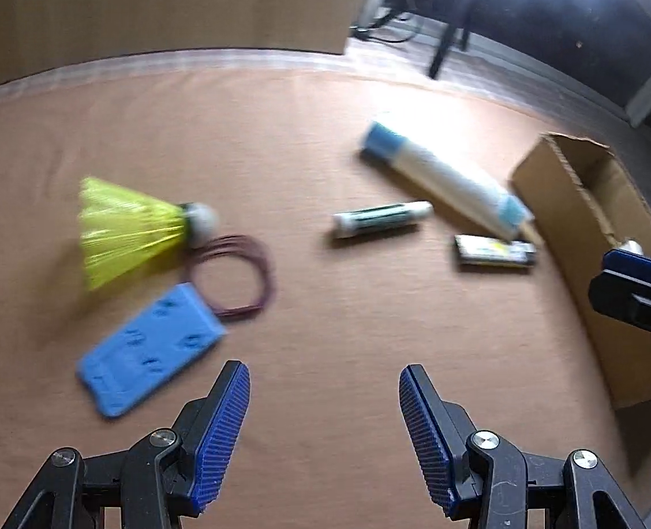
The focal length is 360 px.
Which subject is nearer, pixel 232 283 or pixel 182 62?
pixel 232 283

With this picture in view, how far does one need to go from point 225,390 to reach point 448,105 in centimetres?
35.9

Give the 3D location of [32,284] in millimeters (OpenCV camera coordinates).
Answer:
(-173, 11, 158)

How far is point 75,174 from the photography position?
0.200 m

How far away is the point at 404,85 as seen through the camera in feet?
1.112

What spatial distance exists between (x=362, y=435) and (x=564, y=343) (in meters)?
0.177

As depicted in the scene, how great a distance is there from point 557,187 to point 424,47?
30.1 centimetres

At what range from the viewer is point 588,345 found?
0.755 feet

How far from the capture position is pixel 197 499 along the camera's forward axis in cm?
5.9

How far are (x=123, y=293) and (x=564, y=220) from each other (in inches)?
12.86

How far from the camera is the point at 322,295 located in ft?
0.656

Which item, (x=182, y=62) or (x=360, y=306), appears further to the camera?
(x=182, y=62)

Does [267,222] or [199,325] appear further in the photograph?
[267,222]

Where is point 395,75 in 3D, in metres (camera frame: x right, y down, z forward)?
(0.078, -0.210, 0.353)

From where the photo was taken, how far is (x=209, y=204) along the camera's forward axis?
21.2 centimetres

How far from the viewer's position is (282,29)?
320 millimetres

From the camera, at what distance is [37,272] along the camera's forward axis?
6.40 inches
